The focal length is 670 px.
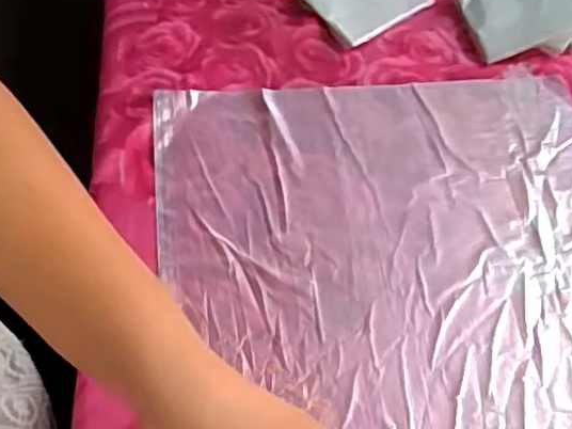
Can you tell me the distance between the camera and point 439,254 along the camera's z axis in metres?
0.414

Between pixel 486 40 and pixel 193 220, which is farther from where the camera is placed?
pixel 486 40

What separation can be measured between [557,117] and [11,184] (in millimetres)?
362

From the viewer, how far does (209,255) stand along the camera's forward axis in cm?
40.9

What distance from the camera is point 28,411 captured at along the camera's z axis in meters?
0.384

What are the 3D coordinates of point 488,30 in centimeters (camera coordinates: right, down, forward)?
(14.6, -13.1, 50.2)

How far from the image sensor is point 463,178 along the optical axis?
44.8 centimetres

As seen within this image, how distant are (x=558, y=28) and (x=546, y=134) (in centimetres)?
8.2

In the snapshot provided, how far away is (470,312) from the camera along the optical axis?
1.291ft

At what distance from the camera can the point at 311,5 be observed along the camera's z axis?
0.517 metres

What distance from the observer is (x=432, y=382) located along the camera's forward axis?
14.54 inches

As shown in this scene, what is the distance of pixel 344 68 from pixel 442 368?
0.751 ft

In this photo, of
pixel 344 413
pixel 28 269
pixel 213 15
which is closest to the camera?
pixel 28 269

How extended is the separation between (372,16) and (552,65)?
0.135m

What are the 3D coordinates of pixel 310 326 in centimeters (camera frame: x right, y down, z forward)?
(1.4, 6.5, 38.6)

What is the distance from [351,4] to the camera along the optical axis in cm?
51.1

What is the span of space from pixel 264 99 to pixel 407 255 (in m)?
0.151

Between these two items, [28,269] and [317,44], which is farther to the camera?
[317,44]

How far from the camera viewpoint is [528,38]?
496 mm

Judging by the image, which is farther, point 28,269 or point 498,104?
point 498,104

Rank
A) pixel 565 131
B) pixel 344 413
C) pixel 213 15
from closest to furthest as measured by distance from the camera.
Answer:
1. pixel 344 413
2. pixel 565 131
3. pixel 213 15

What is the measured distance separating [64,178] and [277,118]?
0.190 m

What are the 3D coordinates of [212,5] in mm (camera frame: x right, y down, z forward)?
(-55, -156, 527)
